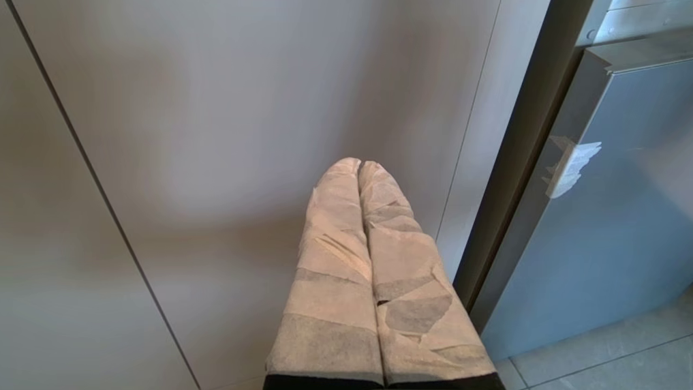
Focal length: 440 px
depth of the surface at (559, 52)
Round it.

About 56 centimeters.

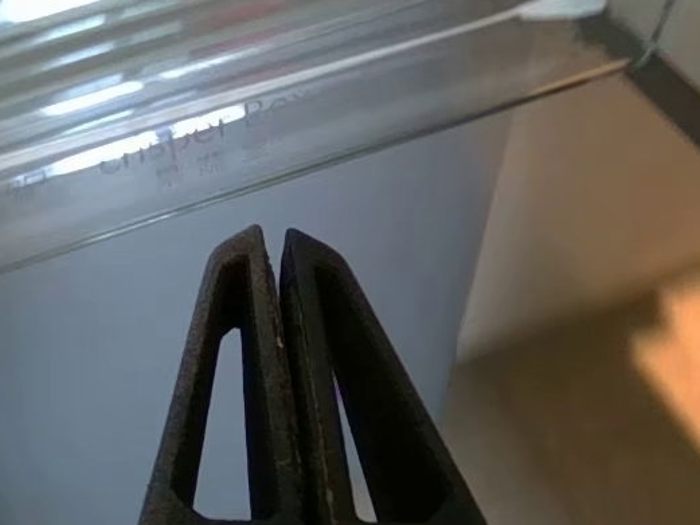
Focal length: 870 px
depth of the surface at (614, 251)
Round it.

About 118 centimeters.

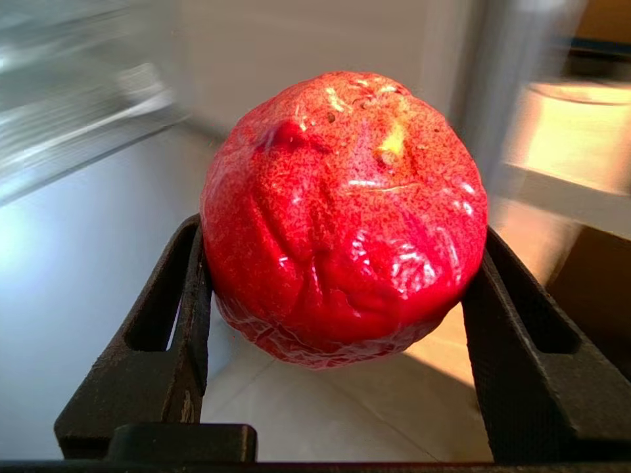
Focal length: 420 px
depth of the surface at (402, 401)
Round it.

About 114 centimeters.

